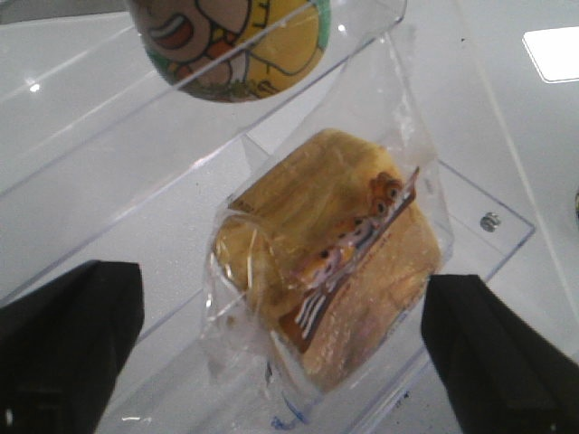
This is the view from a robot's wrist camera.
From the viewpoint of this photo, the spot at 124,162 is 387 millimetres away.
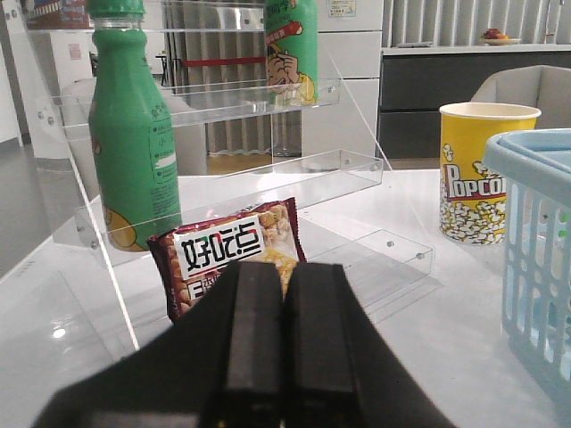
From the viewpoint of this photo, the spot at 401,243 is 609 millimetres away.
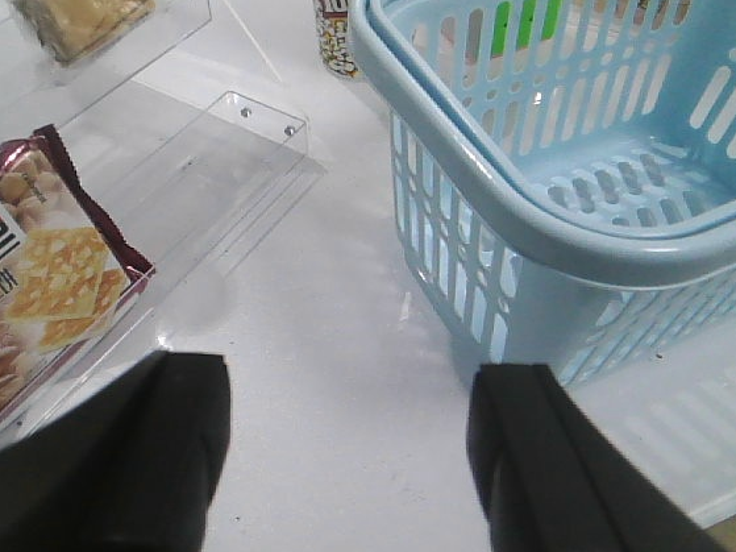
From the viewpoint of this photo, the spot at 514,58 is 417 millimetres away.
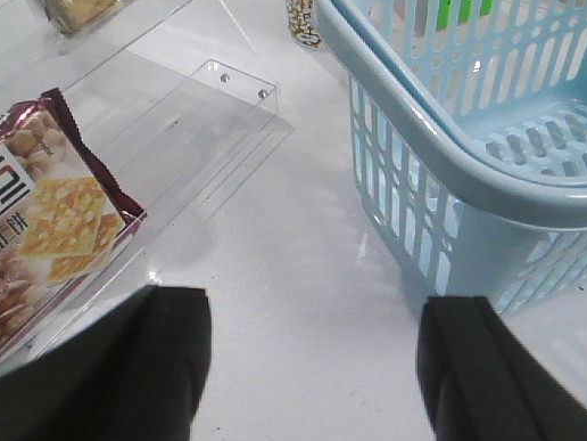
From the viewpoint of this photo, the spot at 36,292 is 379 millimetres away.
